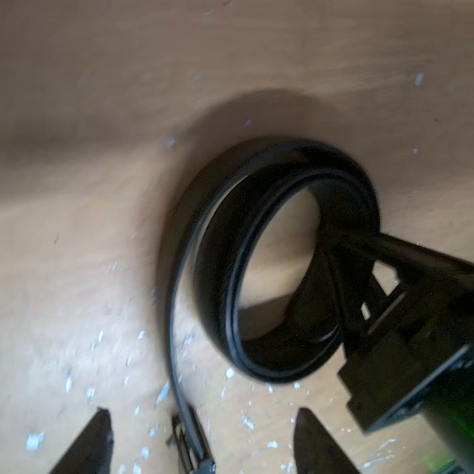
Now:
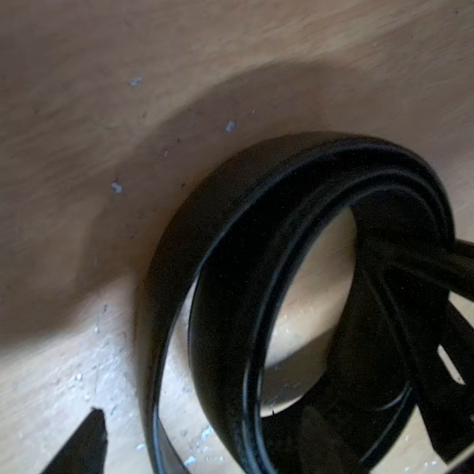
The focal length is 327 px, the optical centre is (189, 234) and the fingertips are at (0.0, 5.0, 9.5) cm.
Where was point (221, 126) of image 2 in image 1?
[243, 121]
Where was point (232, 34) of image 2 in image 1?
[260, 65]
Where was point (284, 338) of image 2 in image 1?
[258, 286]
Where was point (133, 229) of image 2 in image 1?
[175, 173]
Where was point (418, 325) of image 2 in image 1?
[350, 288]
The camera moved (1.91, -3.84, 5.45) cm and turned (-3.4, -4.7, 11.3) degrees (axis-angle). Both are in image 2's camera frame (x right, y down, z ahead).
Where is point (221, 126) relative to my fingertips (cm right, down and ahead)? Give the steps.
In image 1: (243, 121)
Lens distortion: small
Corrected for the turn = (243, 121) rotated by (3.4, 4.7, -11.3) degrees = (246, 86)
Parallax in y = 86 - 126 = -40 px
Pixels from centre = 86 - 234 = -148 px
Depth = (focal length × move down - pixels from centre × move ahead) / parallax = (327 × (-3.84) - (-148) × 5.45) / (-40) = (-1255.68 - (-806.6)) / (-40) = -449.08 / (-40) = 11.2 cm
Right of the camera ≈ 1.1 cm
Down from the camera ≈ -3.5 cm
From the fingertips = (right, down, depth) - fingertips = (1.1, -3.5, 11.2) - (0.0, 5.0, 9.5) = (1.1, -8.5, 1.7) cm
Would the fingertips close on that exact spot? no
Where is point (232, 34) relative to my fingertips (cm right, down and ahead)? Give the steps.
In image 1: (260, 65)
Lens distortion: small, but non-square pixels can throw off triangulation
Depth ≈ 11.6 cm
Right of the camera ≈ 1.5 cm
Down from the camera ≈ -6.7 cm
From the fingertips = (right, down, depth) - fingertips = (1.5, -6.7, 11.6) - (0.0, 5.0, 9.5) = (1.5, -11.7, 2.1) cm
Would the fingertips close on that exact spot? no
